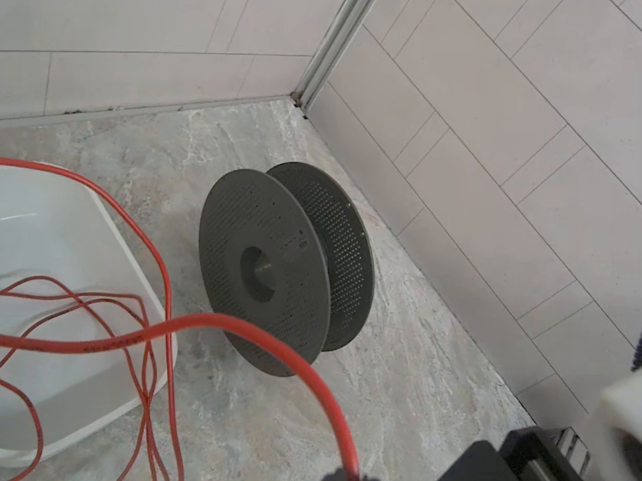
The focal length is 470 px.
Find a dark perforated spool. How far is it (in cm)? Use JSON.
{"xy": [329, 208], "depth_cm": 46.3}
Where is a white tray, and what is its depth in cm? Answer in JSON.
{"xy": [16, 222], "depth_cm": 47.1}
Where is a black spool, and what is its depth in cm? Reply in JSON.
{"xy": [287, 263], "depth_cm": 43.7}
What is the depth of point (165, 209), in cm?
58.3
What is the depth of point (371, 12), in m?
0.81
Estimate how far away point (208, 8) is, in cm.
63.4
